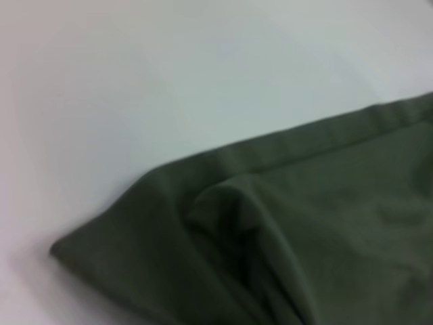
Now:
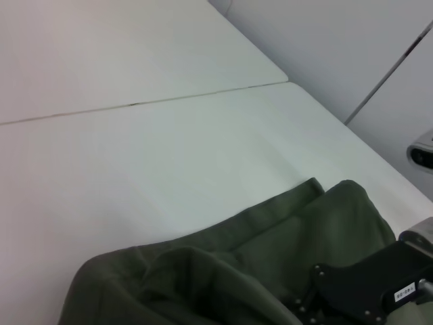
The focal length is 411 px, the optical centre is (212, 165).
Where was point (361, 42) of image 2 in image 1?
out of view
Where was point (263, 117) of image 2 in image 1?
[382, 22]
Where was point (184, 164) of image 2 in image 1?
[301, 49]
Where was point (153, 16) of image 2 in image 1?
out of view
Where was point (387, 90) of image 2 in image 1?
out of view
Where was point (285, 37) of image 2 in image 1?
out of view
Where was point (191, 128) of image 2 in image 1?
[308, 15]
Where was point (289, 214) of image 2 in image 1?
[413, 125]
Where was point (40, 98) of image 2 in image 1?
out of view
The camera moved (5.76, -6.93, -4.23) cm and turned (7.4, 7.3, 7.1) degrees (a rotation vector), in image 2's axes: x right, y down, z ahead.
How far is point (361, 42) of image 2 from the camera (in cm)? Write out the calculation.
Match in image 1: out of view, so can't triangulate
Depth ≈ 83.4 cm
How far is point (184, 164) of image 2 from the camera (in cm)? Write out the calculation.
Match in image 1: (301, 49)
Lens distortion: small
Without the rotation = (301, 49) rotated by (-7.4, -7.3, -7.1) degrees = (235, 100)
Parallax in y = 100 - 164 = -64 px
Pixels from centre = 100 - 165 = -65 px
Depth = (focal length · move down - pixels from centre · move ahead) / parallax = (411 · (-6.93) - (-65) · (-4.23)) / (-64) = (-2848.23 - 274.95) / (-64) = -3123.18 / (-64) = 48.8 cm
